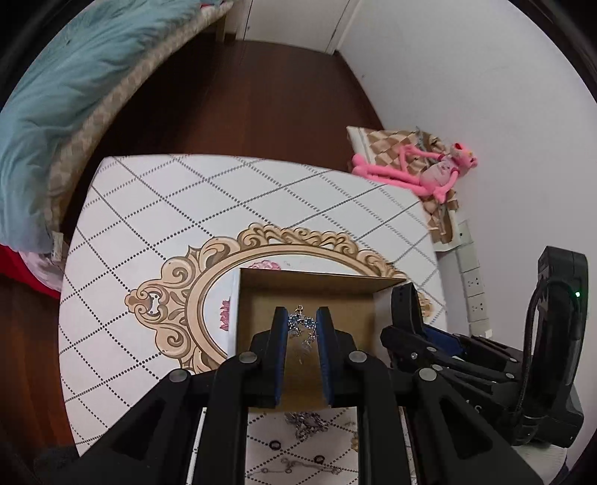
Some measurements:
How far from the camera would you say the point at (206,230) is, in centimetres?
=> 25.6 centimetres
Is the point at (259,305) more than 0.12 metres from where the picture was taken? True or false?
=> True
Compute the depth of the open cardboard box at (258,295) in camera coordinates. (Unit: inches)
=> 9.6 inches
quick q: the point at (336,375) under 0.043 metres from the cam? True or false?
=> False
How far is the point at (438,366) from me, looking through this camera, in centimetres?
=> 10.8 centimetres
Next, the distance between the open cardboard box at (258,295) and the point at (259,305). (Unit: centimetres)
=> 1.2 centimetres
